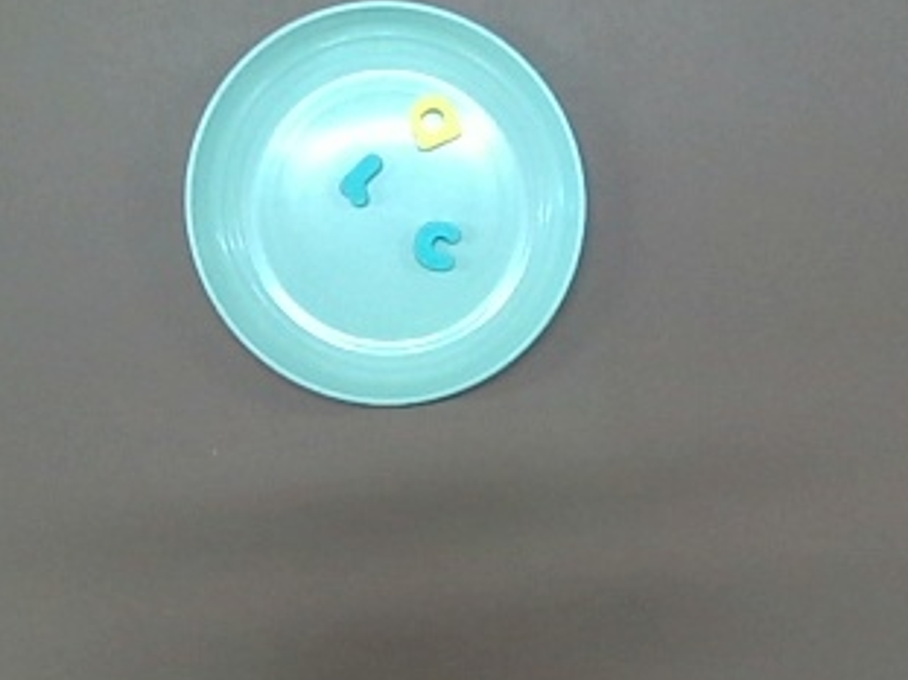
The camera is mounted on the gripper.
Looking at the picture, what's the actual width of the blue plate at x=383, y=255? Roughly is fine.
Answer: 197 mm
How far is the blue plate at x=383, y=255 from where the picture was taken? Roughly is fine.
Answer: 581 mm
